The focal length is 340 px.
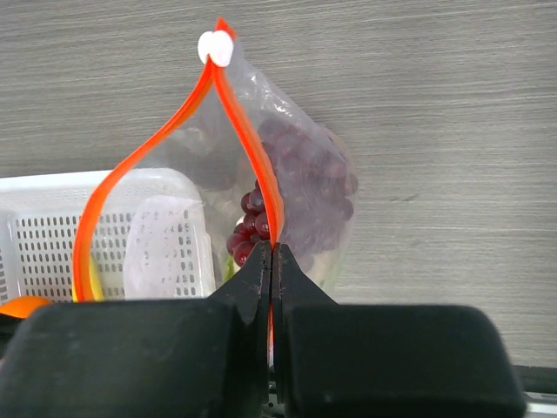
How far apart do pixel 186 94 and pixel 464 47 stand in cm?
30.7

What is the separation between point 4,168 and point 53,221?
0.099 metres

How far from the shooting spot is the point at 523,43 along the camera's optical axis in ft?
1.123

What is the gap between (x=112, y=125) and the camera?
1.364 ft

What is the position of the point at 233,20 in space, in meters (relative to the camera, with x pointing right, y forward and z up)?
(-0.052, 0.382, 0.212)

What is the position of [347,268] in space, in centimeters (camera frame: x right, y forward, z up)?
(7.8, 39.2, -6.9)

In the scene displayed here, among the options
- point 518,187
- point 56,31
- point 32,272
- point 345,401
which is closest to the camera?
point 345,401

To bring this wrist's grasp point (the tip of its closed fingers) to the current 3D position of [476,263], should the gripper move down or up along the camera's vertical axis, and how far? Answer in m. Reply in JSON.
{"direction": "down", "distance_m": 0.042}

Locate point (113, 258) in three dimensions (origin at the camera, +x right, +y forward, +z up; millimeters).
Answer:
(-212, 432, -63)

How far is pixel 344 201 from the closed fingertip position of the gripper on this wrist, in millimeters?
237

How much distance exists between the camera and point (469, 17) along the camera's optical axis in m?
0.347

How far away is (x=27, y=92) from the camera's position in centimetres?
42.8

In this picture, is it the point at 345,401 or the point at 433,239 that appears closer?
the point at 345,401

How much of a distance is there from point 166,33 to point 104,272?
0.990 feet

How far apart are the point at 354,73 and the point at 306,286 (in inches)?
13.03

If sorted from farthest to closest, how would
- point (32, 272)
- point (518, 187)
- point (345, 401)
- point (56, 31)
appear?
point (32, 272), point (56, 31), point (518, 187), point (345, 401)

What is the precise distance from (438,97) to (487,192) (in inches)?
4.47

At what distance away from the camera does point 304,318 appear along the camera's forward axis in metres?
0.036

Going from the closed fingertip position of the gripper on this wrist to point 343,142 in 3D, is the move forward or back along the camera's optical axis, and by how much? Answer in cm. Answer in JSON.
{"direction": "forward", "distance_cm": 22.8}

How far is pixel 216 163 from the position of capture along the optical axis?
42.0 cm

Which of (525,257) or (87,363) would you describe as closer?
(87,363)

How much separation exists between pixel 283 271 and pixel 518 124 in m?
0.364

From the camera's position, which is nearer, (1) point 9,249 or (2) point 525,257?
(2) point 525,257

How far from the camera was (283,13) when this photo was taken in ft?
1.225

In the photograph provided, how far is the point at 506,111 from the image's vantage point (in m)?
0.351

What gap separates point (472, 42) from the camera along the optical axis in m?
0.349

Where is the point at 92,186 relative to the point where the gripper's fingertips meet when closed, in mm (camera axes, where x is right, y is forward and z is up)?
(-173, 169, 39)
